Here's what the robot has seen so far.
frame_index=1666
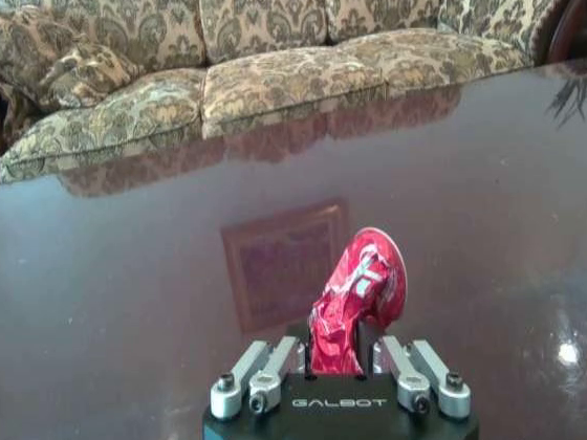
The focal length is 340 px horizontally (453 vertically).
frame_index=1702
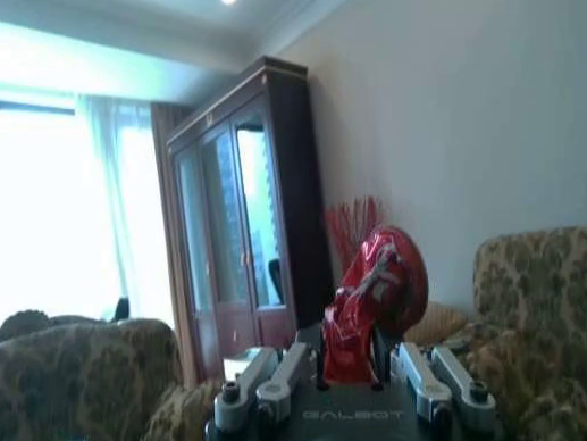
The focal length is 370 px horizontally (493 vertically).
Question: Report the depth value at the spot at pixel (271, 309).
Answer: Around 2694 millimetres.

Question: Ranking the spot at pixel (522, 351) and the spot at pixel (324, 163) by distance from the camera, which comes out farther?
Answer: I'd go with the spot at pixel (324, 163).

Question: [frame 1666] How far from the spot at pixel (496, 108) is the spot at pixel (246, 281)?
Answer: It comes to 515 millimetres.

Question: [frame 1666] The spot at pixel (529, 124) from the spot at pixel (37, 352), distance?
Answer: Just about 674 millimetres.

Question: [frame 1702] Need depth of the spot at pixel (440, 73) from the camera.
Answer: About 2084 millimetres.

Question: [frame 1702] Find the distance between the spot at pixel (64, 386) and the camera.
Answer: It's 1364 millimetres away.

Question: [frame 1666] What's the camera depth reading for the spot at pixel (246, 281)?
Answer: That's 343 millimetres.

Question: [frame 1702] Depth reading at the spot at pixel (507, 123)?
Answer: Roughly 1837 millimetres from the viewpoint.

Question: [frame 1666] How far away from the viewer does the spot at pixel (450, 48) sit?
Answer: 1142 millimetres, roughly.

